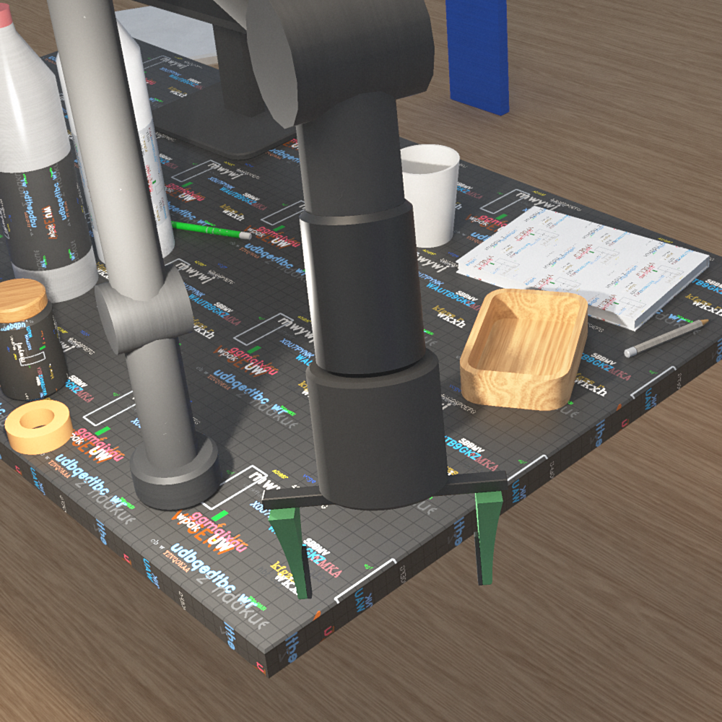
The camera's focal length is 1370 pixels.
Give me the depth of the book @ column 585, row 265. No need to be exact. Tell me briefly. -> Depth: 1.4 m.
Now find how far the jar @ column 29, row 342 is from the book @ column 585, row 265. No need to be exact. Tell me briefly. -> Somewhere around 0.6 m.
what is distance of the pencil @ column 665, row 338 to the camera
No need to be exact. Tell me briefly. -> Maybe 1.3 m.
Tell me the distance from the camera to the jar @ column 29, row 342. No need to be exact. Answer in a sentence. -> I'd say 1.3 m.
